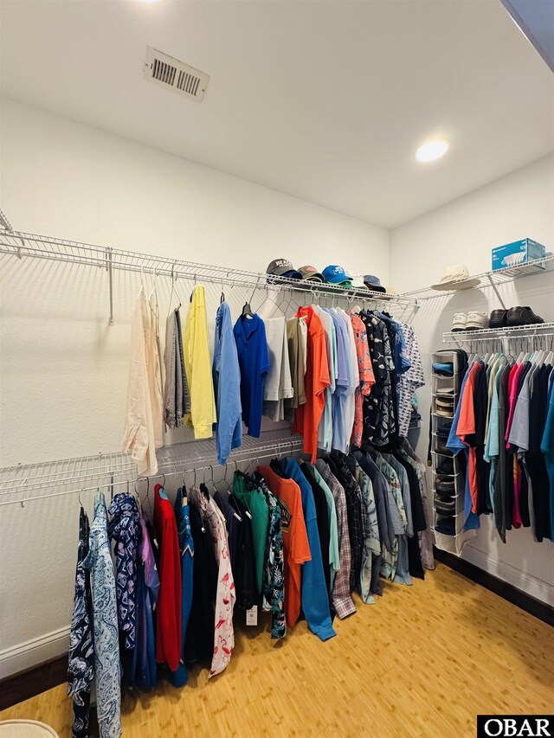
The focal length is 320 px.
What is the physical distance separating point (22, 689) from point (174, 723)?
2.40 ft

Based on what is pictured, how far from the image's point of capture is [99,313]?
165cm

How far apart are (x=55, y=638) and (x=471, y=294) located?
10.3 feet

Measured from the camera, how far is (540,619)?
6.04ft

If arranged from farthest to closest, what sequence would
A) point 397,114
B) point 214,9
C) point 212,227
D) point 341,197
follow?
point 341,197
point 212,227
point 397,114
point 214,9

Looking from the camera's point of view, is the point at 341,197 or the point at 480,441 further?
the point at 341,197

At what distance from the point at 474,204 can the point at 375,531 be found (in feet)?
7.58

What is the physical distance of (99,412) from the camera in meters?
1.66

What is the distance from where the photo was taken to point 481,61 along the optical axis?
130 cm

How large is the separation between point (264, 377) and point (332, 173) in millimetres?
1420

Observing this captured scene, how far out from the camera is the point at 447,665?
1.55 meters

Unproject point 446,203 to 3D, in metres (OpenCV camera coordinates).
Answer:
(1.28, -1.25, 2.42)

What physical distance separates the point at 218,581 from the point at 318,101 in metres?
2.29

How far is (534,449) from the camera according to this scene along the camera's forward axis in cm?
156

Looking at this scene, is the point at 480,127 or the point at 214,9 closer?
the point at 214,9

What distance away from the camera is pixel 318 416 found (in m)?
1.75

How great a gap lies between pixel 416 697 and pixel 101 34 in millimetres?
2993

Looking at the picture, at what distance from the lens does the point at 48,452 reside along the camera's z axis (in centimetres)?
154

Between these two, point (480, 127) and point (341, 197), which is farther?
point (341, 197)

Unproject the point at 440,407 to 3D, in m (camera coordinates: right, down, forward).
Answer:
(1.07, 0.25, 2.10)

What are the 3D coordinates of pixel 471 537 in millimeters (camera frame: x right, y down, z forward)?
(1333, 1158, 2193)

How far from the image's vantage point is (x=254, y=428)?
1.65 meters

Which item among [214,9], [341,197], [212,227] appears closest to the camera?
[214,9]
